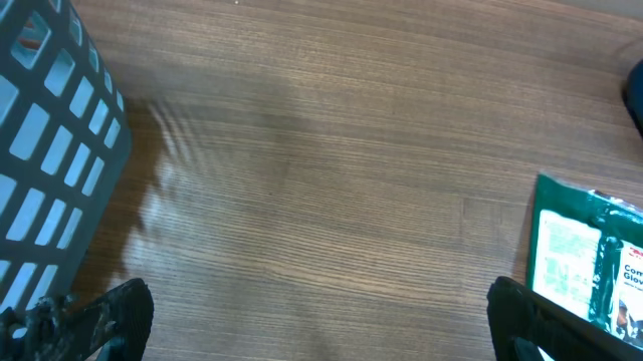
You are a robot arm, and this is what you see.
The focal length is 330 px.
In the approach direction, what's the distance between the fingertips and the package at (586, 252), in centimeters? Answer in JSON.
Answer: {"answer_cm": 16.7}
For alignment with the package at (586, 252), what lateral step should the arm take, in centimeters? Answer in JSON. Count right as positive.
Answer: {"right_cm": 24.2}
